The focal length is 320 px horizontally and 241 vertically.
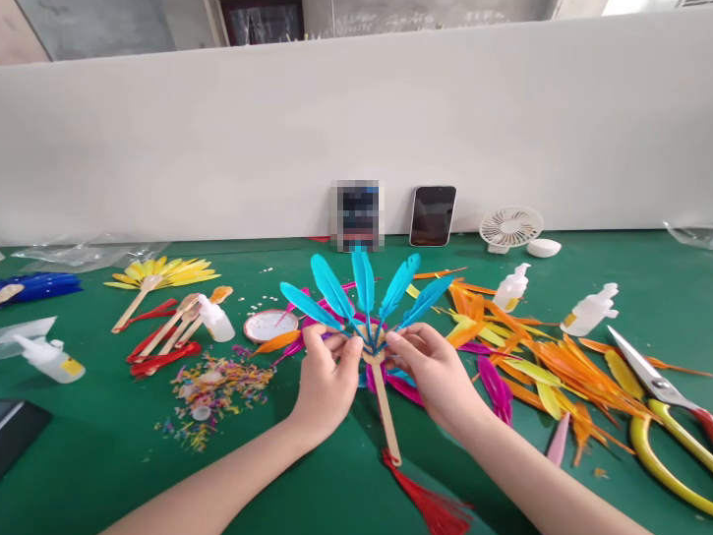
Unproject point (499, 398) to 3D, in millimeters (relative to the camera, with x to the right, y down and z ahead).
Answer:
(144, 178, 337)

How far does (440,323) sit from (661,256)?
1.608 feet

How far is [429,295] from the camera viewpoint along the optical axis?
0.340m

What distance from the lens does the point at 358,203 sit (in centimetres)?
60.0

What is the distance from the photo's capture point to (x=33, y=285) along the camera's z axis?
0.518 meters

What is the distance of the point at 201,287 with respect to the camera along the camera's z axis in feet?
1.729

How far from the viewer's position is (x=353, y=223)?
61.4 cm

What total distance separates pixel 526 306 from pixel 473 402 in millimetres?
286

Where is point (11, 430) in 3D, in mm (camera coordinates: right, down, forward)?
(-359, 225, 281)

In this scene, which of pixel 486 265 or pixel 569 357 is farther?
pixel 486 265

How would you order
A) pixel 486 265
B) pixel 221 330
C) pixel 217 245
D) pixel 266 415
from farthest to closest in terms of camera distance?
pixel 217 245
pixel 486 265
pixel 221 330
pixel 266 415

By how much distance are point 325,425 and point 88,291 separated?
0.540 metres

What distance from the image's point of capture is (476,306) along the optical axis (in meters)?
0.465

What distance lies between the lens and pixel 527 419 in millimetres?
320

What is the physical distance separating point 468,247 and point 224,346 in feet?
1.672

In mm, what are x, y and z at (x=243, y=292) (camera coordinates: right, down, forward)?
(-192, 56, 514)

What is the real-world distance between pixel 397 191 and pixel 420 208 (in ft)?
2.192

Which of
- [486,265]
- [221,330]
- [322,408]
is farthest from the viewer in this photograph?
[486,265]

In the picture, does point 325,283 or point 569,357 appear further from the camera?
point 569,357

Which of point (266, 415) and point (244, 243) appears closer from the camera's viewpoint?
point (266, 415)

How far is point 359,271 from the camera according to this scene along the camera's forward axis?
339 mm

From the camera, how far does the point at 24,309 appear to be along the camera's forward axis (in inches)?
18.46

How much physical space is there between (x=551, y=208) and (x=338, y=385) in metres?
0.692
